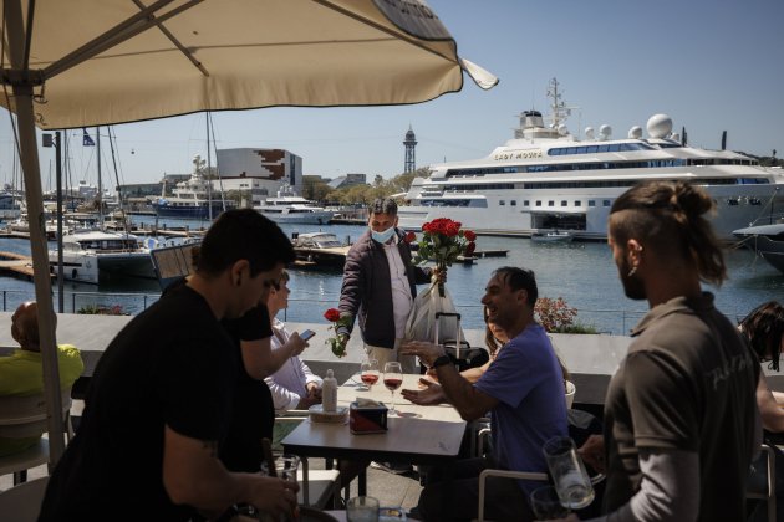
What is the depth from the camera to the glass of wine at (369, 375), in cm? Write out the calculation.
Edge pixels: (373, 359), (368, 389)
True span across the line of sight: about 14.7 cm
Span in pixels = sqrt((373 - 368)^2 + (389 - 359)^2) = 30 px
Focal length: about 710 px
Distance = focal length * true span / span in pixels = 710 * 14.7 / 30 = 347.9 cm
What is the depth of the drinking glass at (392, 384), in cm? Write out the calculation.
Edge pixels: (392, 361), (392, 412)
True span across the line of sight: about 23.2 cm
Span in pixels = 412 - 361 = 51 px
Distance = focal length * true span / span in pixels = 710 * 23.2 / 51 = 323.0 cm
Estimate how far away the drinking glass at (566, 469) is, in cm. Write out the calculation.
Edge pixels: (557, 437), (581, 509)
True span across the line of sight: about 17.2 cm
Span in pixels = sqrt((581 - 557)^2 + (509 - 437)^2) = 76 px
Distance = focal length * true span / span in pixels = 710 * 17.2 / 76 = 160.7 cm
